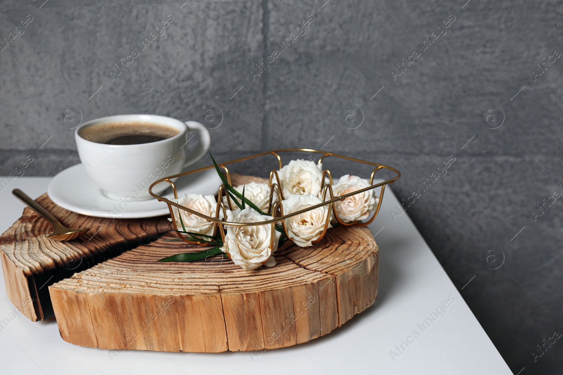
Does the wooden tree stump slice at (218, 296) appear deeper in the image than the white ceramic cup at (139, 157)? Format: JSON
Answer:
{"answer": false}
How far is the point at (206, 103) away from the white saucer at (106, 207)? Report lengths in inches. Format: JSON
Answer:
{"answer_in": 9.9}
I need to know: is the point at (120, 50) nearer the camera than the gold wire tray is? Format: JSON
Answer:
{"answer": false}
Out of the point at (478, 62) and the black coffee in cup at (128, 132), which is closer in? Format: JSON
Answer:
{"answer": "black coffee in cup at (128, 132)"}
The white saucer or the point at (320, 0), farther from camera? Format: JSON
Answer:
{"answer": "point at (320, 0)"}
